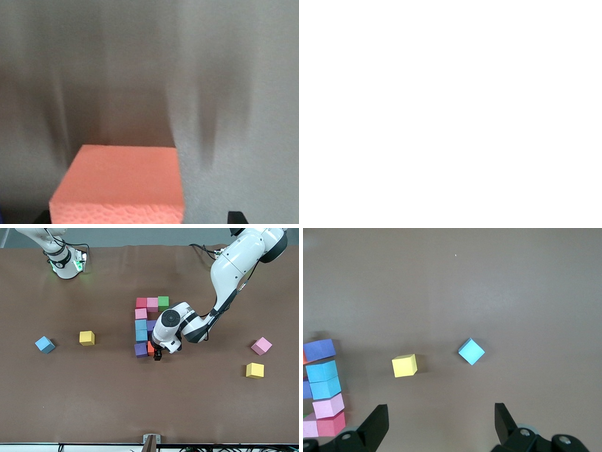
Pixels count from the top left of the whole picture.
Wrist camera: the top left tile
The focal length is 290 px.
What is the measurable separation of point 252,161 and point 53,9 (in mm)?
150

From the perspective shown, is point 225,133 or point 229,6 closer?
point 229,6

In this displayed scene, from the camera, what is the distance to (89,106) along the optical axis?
17.4cm

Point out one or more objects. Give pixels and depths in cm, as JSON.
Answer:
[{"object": "small matte orange foam cube", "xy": [119, 223], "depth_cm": 12.1}]

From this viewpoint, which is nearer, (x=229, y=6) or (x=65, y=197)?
(x=65, y=197)

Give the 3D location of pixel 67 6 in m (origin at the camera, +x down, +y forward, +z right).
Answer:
(-0.057, 0.158, -0.044)

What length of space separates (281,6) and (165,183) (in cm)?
11.4

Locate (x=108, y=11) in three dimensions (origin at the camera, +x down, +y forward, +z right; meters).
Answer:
(-0.055, 0.158, -0.022)

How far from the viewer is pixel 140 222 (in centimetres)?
12.0

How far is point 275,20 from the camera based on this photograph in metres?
0.16

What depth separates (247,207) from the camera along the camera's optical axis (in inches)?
7.56

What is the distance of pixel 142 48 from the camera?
16.3 cm

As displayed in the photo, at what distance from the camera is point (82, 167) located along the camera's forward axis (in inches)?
5.89

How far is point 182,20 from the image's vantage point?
6.23 inches

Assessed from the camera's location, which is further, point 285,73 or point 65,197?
point 285,73

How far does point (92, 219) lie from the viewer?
0.396ft

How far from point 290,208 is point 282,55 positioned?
10.6 cm

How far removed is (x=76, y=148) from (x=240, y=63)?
0.370 feet
